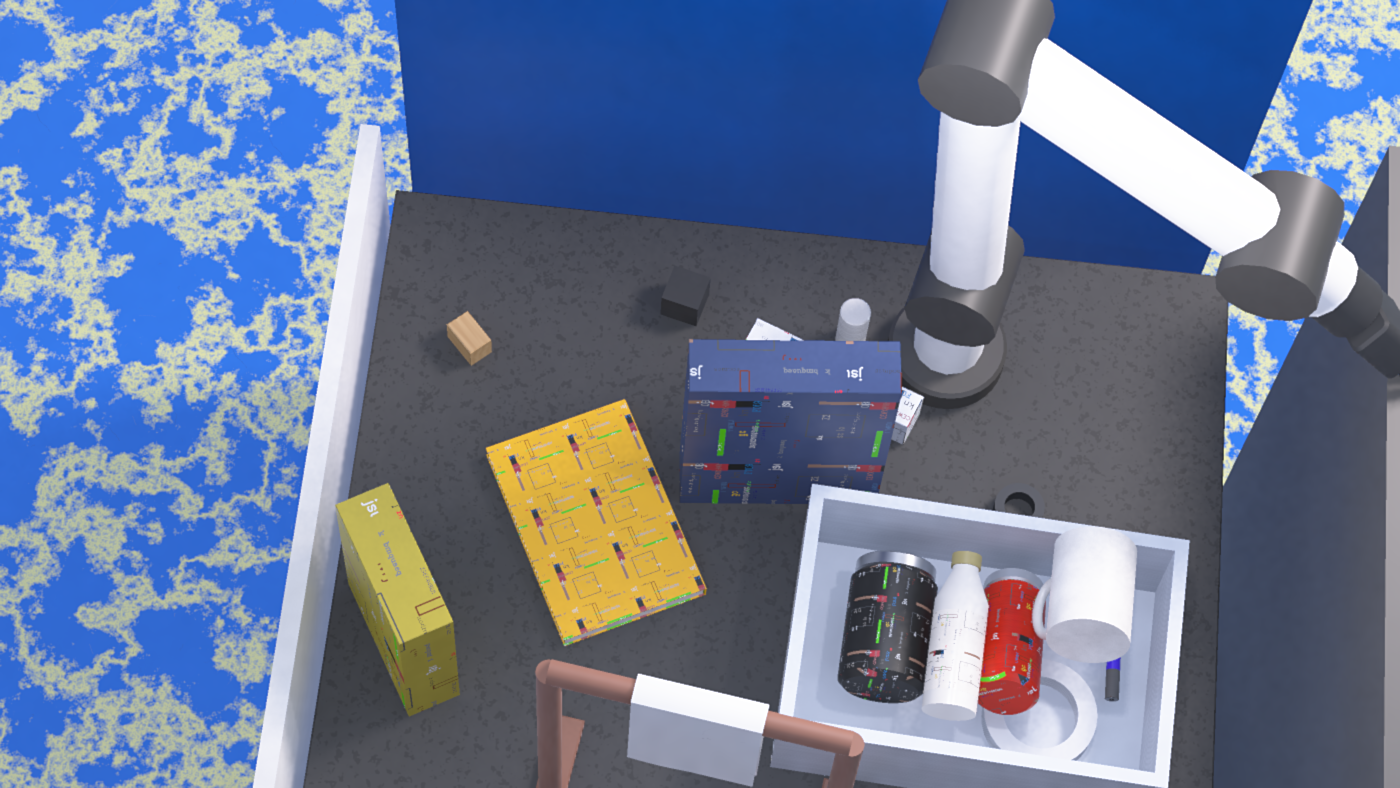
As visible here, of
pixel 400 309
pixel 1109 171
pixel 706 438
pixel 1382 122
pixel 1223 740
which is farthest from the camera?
pixel 1382 122

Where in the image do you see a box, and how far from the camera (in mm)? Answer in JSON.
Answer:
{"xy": [786, 418], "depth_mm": 3103}

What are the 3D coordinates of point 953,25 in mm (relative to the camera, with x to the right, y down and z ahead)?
(222, -322, 2785)

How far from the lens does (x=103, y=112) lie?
4363 mm

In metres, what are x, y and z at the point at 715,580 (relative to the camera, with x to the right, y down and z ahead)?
(0.016, 0.191, 3.265)

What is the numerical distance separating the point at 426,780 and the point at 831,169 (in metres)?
0.861

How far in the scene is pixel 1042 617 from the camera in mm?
3192

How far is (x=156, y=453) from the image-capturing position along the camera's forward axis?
4.158m

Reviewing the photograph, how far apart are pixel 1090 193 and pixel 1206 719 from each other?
651 millimetres

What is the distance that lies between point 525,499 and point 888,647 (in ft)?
1.356

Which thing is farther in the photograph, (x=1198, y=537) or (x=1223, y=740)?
(x=1223, y=740)

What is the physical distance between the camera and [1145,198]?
2.860 m

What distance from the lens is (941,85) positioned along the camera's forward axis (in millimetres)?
2796

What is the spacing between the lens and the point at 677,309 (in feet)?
11.030

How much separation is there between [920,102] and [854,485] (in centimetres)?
44.1

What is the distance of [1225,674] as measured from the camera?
380.2cm

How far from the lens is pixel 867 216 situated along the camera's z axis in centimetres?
365.9

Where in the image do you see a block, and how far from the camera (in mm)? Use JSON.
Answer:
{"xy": [685, 295], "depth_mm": 3352}

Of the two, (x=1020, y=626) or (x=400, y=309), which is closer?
(x=1020, y=626)
